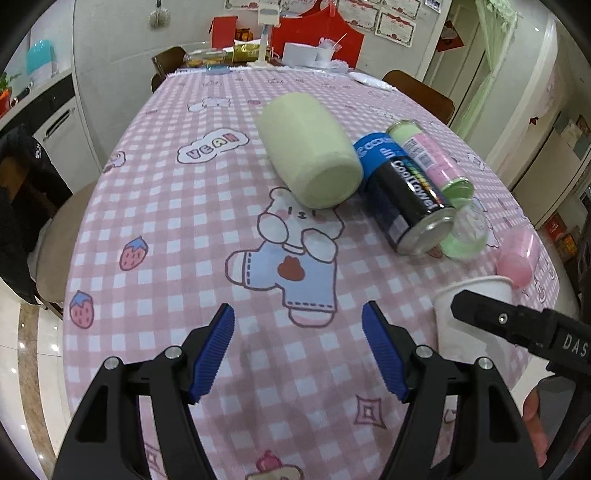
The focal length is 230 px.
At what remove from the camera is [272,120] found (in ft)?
0.63

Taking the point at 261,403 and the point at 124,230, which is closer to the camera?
the point at 261,403

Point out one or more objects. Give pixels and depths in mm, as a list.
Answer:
- pink checked tablecloth (183, 236): 169 mm
- pale cream cup (309, 154): 164 mm

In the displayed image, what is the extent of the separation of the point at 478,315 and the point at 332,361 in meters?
0.10

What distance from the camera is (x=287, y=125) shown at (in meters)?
0.18

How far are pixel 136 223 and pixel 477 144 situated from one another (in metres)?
2.55

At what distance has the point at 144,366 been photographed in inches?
2.57

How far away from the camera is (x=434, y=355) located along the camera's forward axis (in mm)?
66

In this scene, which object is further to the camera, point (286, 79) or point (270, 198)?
point (286, 79)

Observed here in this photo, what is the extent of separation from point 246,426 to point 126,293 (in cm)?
12.2

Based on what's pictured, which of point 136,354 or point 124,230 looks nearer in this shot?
point 136,354

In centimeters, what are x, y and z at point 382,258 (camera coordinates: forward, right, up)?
(19.0, 7.6, -1.5)

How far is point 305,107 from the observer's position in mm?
187

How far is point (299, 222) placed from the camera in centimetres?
19.8

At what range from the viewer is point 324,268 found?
0.572ft

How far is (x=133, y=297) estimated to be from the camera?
0.13 m

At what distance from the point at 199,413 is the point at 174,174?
0.22 m

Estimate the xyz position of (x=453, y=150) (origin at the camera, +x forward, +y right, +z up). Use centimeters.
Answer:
(41.9, 37.3, 21.5)
